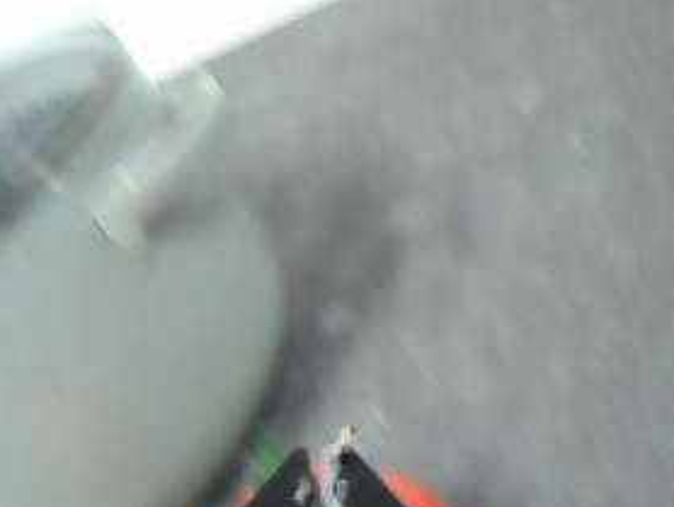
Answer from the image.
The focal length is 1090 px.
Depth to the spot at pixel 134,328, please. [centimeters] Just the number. 36.1
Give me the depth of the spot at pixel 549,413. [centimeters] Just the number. 35.3
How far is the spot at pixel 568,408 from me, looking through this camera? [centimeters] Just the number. 35.1
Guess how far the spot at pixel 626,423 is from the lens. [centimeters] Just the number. 33.4
